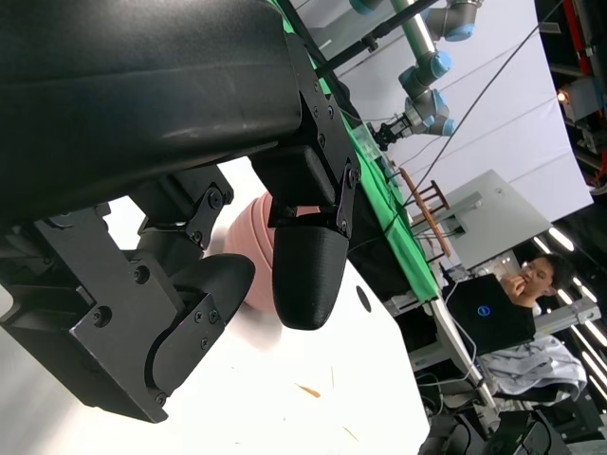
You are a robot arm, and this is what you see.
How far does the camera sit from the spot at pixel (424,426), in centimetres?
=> 65.0 centimetres
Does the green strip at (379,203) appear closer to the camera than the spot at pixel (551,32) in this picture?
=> Yes
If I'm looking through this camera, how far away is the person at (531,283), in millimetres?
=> 1606 millimetres
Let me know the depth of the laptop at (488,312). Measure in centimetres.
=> 166.2 centimetres
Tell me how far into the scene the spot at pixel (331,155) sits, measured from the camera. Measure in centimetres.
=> 13.0 centimetres
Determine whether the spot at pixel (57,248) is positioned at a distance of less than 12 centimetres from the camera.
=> Yes
